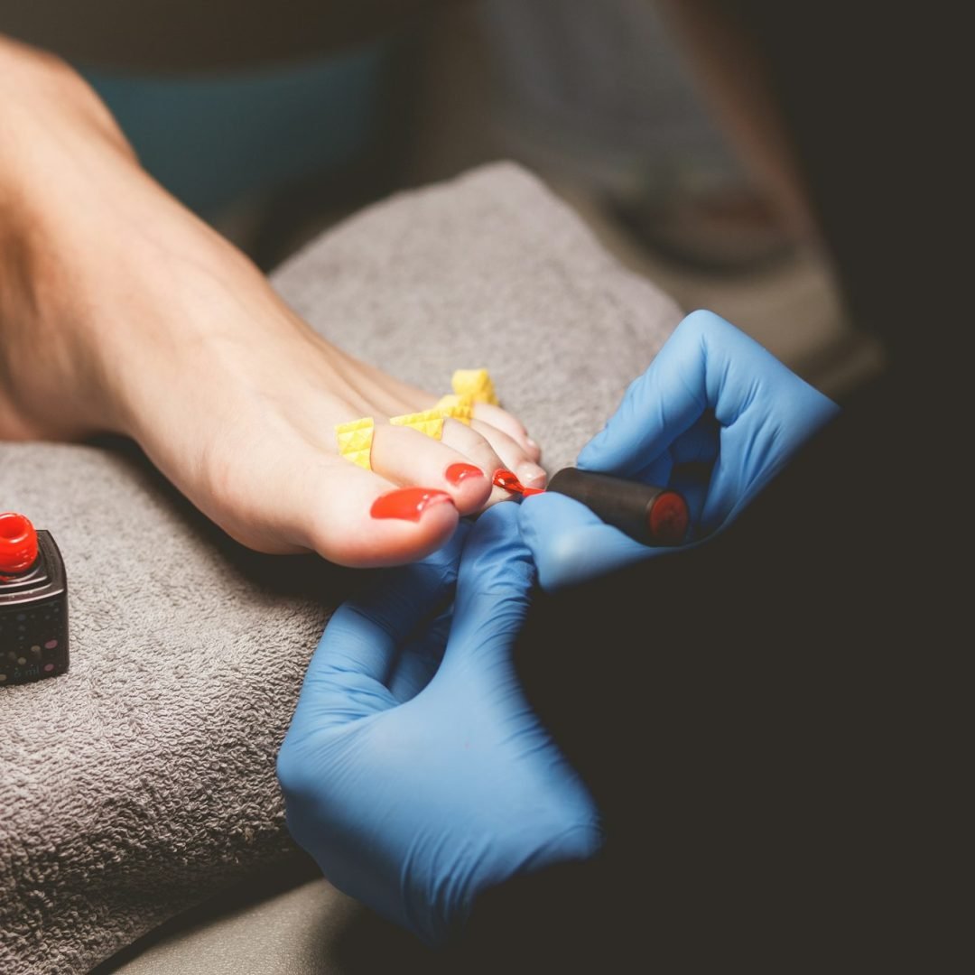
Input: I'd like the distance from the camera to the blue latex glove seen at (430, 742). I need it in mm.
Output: 524 mm
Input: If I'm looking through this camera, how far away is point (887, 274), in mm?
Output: 403 mm
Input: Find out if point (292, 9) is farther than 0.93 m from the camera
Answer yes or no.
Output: No
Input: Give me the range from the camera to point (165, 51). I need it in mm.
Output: 436 mm
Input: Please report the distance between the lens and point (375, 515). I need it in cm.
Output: 56.2 cm
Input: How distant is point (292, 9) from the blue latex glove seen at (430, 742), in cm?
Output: 25.2 cm
